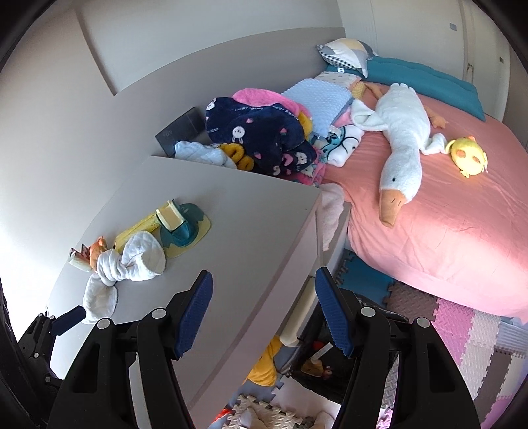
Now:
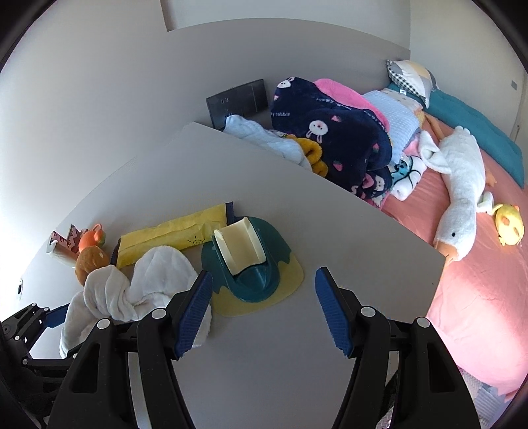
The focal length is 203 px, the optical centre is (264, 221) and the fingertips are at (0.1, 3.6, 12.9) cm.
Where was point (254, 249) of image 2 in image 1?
[176, 215]
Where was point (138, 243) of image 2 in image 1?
[125, 235]
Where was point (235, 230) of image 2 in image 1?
[166, 209]
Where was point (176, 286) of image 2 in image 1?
[145, 248]
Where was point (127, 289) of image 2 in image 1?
[120, 258]
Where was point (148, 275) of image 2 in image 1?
[131, 246]
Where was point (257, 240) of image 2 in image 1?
[177, 211]
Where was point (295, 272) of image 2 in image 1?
[206, 224]
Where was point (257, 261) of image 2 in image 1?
[180, 221]
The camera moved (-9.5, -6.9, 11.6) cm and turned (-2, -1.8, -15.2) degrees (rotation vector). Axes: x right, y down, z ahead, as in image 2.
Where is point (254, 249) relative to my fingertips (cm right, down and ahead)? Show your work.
Match in image 1: (176, 215)
Lens distortion: too large to triangulate
Estimated depth ≈ 13.9 cm
Right of the camera = (x − centre x) × depth ÷ focal length = (254 − 264) × 13.9 ÷ 203 = -0.7 cm
Down from the camera = (y − centre y) × depth ÷ focal length = (249 − 221) × 13.9 ÷ 203 = 1.9 cm
Offset = (right, down, depth) − fingertips = (-0.7, 1.9, 13.9) − (0.1, 3.6, 12.9) = (-0.8, -1.7, 1.0) cm
Between the fingers? maybe
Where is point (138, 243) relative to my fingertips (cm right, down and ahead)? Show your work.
Match in image 1: (125, 235)
Lens distortion: too large to triangulate
Estimated depth ≈ 17.6 cm
Right of the camera ≈ -12.7 cm
Down from the camera ≈ 2.2 cm
Offset = (right, down, depth) − fingertips = (-12.7, 2.2, 17.6) − (0.1, 3.6, 12.9) = (-12.8, -1.4, 4.7) cm
Between the fingers? no
